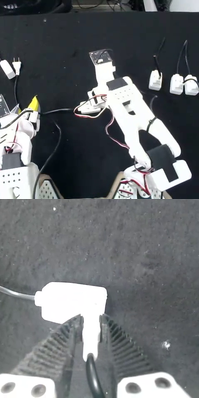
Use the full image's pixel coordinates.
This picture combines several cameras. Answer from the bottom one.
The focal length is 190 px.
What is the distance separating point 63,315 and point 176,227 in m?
0.107

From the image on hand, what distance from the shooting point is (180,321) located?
155 millimetres

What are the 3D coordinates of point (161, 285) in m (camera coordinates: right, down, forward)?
(0.050, -0.011, 0.150)

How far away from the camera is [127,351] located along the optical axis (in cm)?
9.5

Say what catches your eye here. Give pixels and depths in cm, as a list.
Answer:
- white plug (90,338): 11.9 cm

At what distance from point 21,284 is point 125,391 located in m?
0.124

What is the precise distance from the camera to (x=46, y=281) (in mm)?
157

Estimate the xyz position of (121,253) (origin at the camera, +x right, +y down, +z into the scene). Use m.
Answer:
(0.017, -0.036, 0.147)

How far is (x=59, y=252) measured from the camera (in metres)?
0.150

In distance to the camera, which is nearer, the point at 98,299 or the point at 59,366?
the point at 59,366

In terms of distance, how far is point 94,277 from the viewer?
15.3 cm

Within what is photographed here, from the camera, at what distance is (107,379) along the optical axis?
0.172 meters

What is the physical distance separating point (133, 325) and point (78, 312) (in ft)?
0.163

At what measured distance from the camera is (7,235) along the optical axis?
0.150m

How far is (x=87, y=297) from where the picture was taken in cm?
13.8

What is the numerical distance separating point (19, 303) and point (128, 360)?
0.114 metres

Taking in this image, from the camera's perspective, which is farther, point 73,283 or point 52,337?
point 73,283

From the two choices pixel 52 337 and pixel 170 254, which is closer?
pixel 52 337
